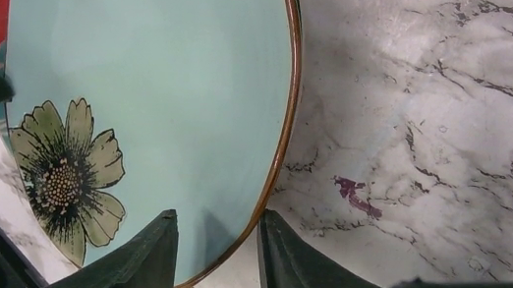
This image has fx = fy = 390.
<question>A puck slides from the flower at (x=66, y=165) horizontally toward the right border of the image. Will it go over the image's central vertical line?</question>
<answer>yes</answer>
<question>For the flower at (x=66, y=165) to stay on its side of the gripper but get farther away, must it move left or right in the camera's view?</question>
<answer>left</answer>
